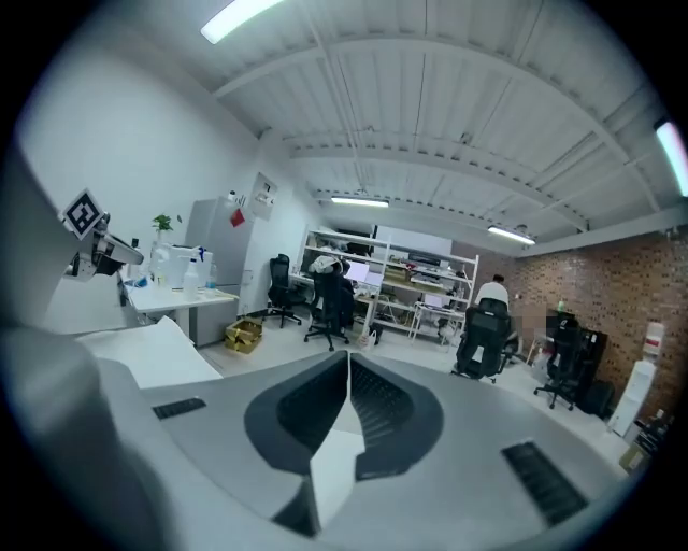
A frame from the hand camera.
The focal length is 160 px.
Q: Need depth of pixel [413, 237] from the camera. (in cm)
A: That's 490.2 cm.
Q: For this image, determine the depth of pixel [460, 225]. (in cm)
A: Roughly 333.5 cm.
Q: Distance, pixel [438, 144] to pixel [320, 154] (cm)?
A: Just about 167.7 cm.
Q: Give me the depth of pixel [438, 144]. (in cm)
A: It's about 152.8 cm away.
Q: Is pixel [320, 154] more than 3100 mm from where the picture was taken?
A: no
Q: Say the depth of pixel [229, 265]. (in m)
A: Estimated at 1.450 m.
